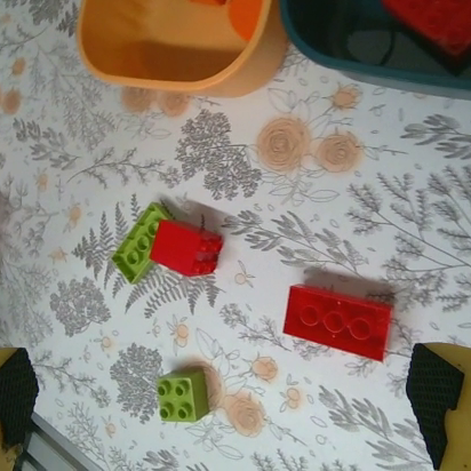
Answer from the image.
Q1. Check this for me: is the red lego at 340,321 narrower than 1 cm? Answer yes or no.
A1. no

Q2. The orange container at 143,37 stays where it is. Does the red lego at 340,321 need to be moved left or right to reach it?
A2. left

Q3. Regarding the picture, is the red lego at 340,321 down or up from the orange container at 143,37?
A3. down

